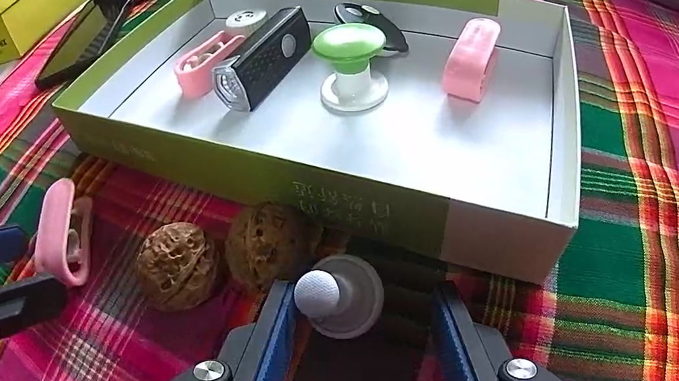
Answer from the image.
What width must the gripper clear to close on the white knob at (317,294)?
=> 12 millimeters
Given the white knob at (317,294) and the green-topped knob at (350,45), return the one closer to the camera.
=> the white knob
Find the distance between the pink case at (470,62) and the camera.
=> 172 millimeters
